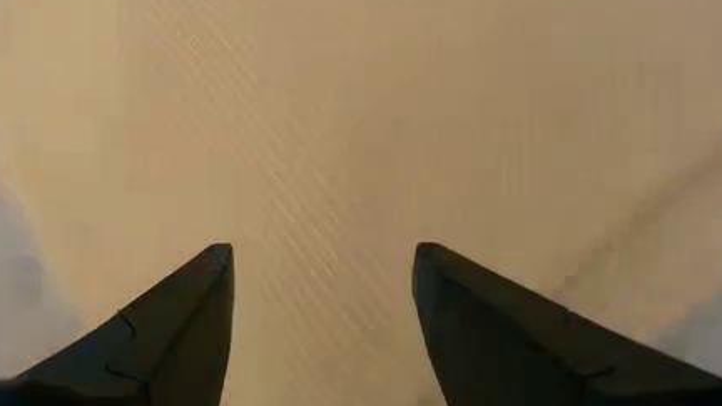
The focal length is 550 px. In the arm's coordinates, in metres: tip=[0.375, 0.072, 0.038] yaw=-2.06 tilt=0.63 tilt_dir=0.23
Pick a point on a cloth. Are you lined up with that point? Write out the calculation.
Cloth: pixel (318, 126)
Where the gripper would land, going straight down: (393, 260)
Offset right in the picture ≈ -0.021 m
Offset up in the picture ≈ 0.039 m
Picture right, in the arm's axes = (cos(yaw), sin(yaw)) = (cos(-2.06), sin(-2.06)) = (-0.470, -0.883)
Picture up, in the arm's axes = (-sin(yaw), cos(yaw)) = (0.883, -0.470)
Move = offset right × picture right + offset up × picture up = -0.021 × (-0.470, -0.883) + 0.039 × (0.883, -0.470) = (0.044, 0.000) m
New position = tip + move = (0.375, 0.072) + (0.044, 0.000) = (0.419, 0.072) m
Distance to move = √(0.044² + 0.000²) = 0.044 m
Lined up (within 0.02 m)? 0.044 ≥ 0.02, so no
